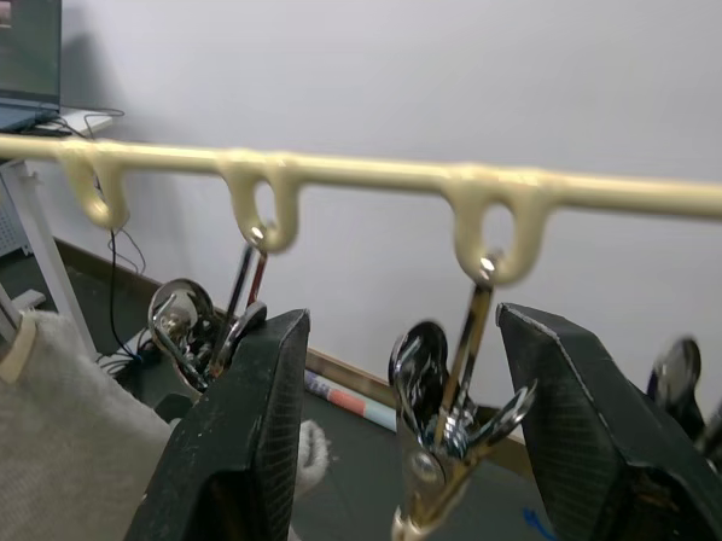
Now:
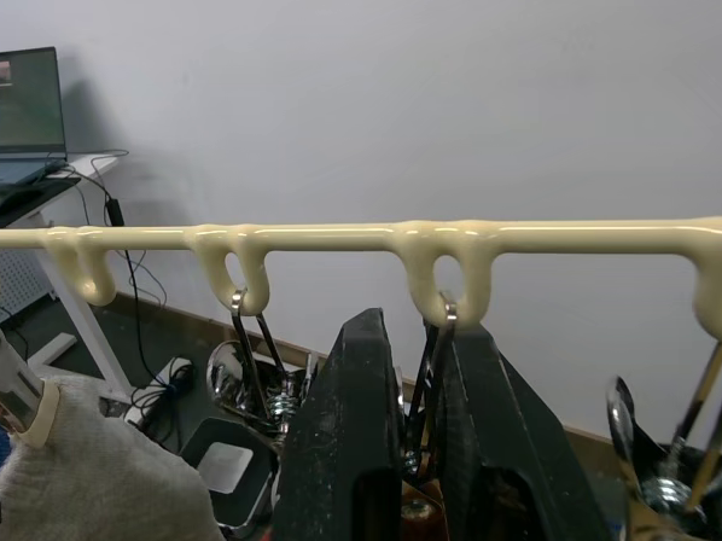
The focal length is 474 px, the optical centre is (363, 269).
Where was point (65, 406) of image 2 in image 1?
[42, 343]
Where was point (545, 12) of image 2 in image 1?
[560, 30]
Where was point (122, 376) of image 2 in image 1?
[89, 340]
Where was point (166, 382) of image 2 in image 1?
[133, 352]
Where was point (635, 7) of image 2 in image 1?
[647, 38]
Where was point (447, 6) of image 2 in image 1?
[465, 11]
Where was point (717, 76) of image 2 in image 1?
[716, 116]
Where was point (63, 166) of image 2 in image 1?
[54, 117]
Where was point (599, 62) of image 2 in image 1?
[606, 86]
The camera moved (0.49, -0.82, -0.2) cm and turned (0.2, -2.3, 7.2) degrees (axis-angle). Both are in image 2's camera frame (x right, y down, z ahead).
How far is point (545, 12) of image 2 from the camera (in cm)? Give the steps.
In image 1: (560, 30)
Lens distortion: small
Without the rotation = (560, 30) rotated by (-0.2, 2.3, -7.2) degrees = (550, 4)
Parallax in y = 4 − 12 = -8 px, too small to triangulate
Depth by eye ≈ 58.1 cm
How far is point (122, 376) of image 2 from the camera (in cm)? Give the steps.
In image 1: (89, 340)
Lens distortion: small
Without the rotation = (89, 340) rotated by (-0.2, 2.3, -7.2) degrees = (124, 372)
Parallax in y = 372 − 376 = -4 px, too small to triangulate
Depth by eye ≈ 118.5 cm
